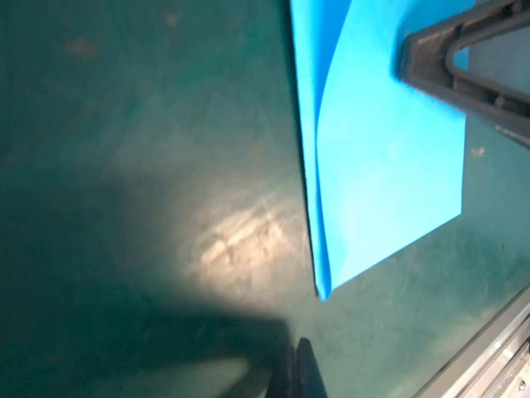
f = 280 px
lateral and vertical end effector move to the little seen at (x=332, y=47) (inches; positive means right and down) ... [0, -3]
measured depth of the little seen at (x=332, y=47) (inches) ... 3
